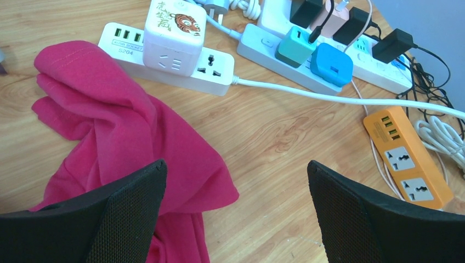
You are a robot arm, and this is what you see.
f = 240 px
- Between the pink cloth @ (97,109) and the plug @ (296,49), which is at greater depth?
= plug
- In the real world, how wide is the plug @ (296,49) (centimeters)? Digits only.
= 4.3
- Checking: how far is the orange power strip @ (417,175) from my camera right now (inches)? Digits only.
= 13.2
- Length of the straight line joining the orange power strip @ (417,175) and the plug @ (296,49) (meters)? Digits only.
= 0.249
